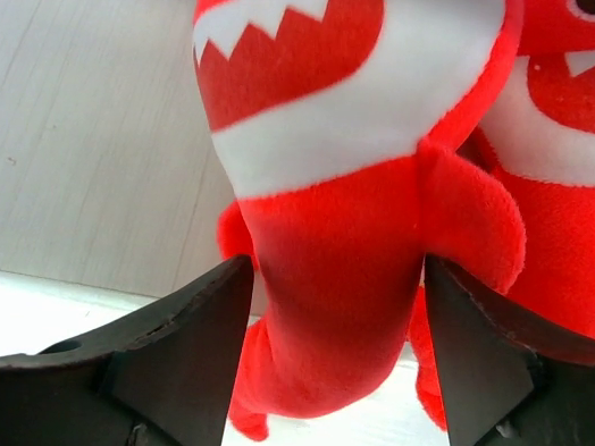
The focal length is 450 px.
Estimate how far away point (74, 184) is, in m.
0.180
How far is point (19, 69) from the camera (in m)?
0.185
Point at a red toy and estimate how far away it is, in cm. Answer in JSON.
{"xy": [354, 49], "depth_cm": 11.6}
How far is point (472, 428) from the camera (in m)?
0.093
